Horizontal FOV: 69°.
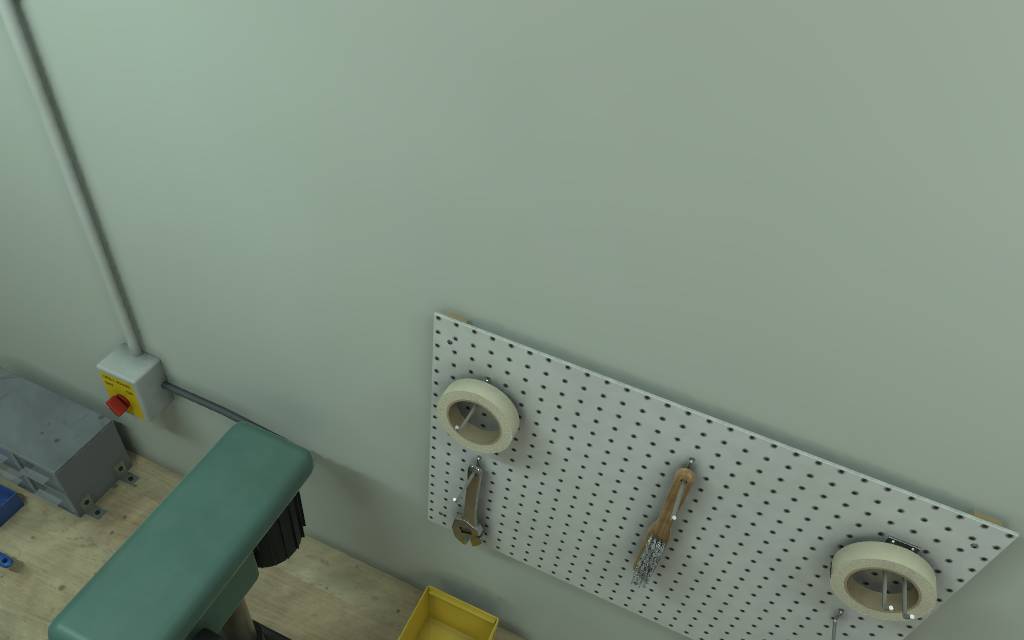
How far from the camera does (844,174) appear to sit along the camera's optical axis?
2.117 ft

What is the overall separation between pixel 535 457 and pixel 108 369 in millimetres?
820

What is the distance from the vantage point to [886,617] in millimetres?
895

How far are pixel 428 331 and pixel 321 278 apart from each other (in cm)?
17.0

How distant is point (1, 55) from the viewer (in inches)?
39.67

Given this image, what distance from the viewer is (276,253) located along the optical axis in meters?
1.035

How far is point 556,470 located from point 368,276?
377mm

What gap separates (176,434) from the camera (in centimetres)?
155.0

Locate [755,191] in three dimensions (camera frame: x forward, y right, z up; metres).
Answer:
(0.688, 0.227, 0.120)

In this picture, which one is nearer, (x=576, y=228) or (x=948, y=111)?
(x=948, y=111)

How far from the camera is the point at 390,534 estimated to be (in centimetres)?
143.8

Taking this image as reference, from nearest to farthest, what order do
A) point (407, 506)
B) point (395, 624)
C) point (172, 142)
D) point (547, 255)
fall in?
1. point (547, 255)
2. point (172, 142)
3. point (407, 506)
4. point (395, 624)

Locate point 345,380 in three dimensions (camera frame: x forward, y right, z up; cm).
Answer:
(116.5, -26.2, -9.5)

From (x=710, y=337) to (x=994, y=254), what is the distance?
0.277m

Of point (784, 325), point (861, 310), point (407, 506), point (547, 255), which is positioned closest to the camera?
point (861, 310)

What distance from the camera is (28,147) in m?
1.117

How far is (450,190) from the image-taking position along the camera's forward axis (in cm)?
83.6

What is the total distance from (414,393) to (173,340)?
498mm

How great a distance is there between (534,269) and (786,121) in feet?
1.070

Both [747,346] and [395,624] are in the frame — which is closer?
[747,346]

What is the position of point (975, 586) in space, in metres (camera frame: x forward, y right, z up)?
(0.891, 0.559, -0.321)

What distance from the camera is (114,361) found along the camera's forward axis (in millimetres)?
1347

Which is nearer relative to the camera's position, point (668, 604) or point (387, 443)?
point (668, 604)
